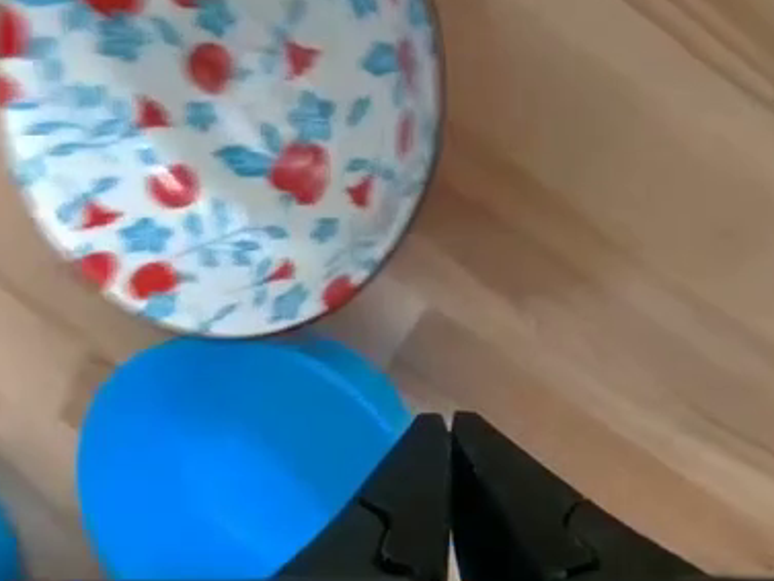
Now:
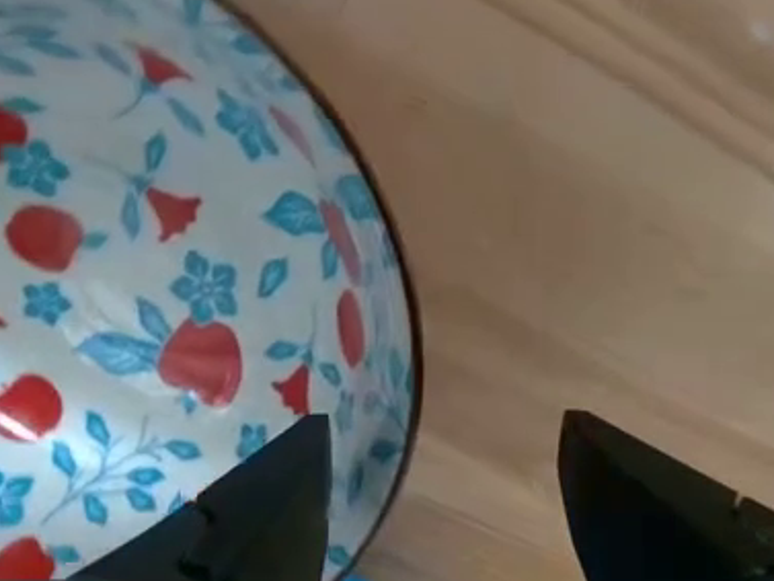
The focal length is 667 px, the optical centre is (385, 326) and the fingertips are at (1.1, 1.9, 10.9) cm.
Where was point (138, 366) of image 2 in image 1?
[255, 172]
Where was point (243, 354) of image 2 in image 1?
[330, 168]
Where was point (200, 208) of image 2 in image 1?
[317, 57]
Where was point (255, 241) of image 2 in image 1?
[351, 82]
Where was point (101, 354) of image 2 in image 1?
[231, 159]
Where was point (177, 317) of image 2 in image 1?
[288, 138]
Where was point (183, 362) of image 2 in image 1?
[287, 172]
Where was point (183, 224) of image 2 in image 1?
[303, 69]
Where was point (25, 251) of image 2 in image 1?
[195, 76]
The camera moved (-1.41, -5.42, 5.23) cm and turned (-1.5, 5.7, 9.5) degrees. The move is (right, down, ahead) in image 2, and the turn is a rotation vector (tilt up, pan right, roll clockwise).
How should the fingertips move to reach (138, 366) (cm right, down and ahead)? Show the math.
Match in image 1: (255, 172)
Lens distortion: small
With the camera's turn undone = (255, 172) rotated by (1.5, -5.7, -9.5) degrees = (158, 179)
Disparity in y = 179 - 366 = -187 px
Pixels from centre = 179 - 326 = -147 px
Depth = (focal length · move down - pixels from centre · move ahead) / disparity = (667 · (-5.42) - (-147) · 5.23) / (-187) = (-3615.14 - (-768.81)) / (-187) = -2846.33 / (-187) = 15.2 cm
Right of the camera = (x - centre x) · depth / focal length = (138 - 385) · 15.2 / 667 = -5.6 cm
Down from the camera = (y - centre y) · depth / focal length = (366 - 326) · 15.2 / 667 = 0.9 cm
From the fingertips = (right, down, depth) - fingertips = (-5.6, 0.9, 15.2) - (1.1, 1.9, 10.9) = (-6.7, -1.0, 4.3) cm
Between the fingers? no
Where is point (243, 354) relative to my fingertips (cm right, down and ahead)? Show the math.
Match in image 1: (330, 168)
Lens distortion: small
With the camera's turn undone = (330, 168) rotated by (1.5, -5.7, -9.5) degrees = (235, 164)
Disparity in y = 164 - 354 = -190 px
Pixels from centre = 164 - 326 = -162 px
Depth = (focal length · move down - pixels from centre · move ahead) / disparity = (667 · (-5.42) - (-162) · 5.23) / (-190) = (-3615.14 - (-847.26)) / (-190) = -2767.88 / (-190) = 14.6 cm
Right of the camera = (x - centre x) · depth / focal length = (243 - 385) · 14.6 / 667 = -3.1 cm
Down from the camera = (y - centre y) · depth / focal length = (354 - 326) · 14.6 / 667 = 0.6 cm
From the fingertips = (right, down, depth) - fingertips = (-3.1, 0.6, 14.6) - (1.1, 1.9, 10.9) = (-4.2, -1.3, 3.7) cm
Between the fingers? no
